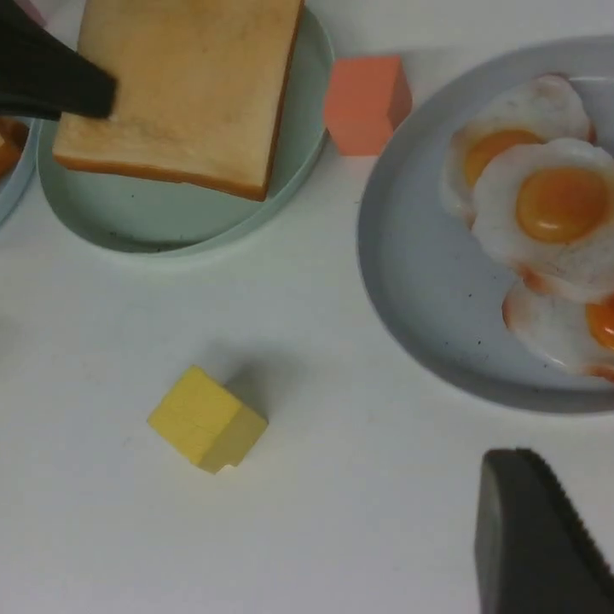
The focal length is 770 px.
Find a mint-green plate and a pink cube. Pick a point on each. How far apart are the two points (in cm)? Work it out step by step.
Mint-green plate: at (136, 216), depth ≈ 44.9 cm
Pink cube: at (367, 103), depth ≈ 38.4 cm
Gap across the image ≈ 13.6 cm
Depth gap = 44.9 − 38.4 = 6.5 cm
Straight-line distance = √(gap across the image² + depth gap²) = √(13.6² + 6.5²) = 15.1 cm
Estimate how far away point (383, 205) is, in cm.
38.9
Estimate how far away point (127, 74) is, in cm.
40.4
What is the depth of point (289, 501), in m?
0.356
